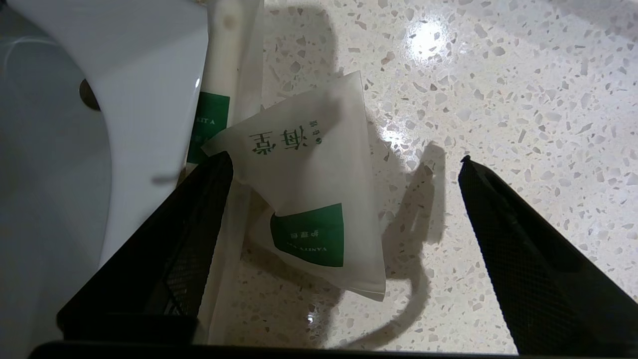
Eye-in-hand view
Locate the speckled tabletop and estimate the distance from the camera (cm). 498,75, 14 cm
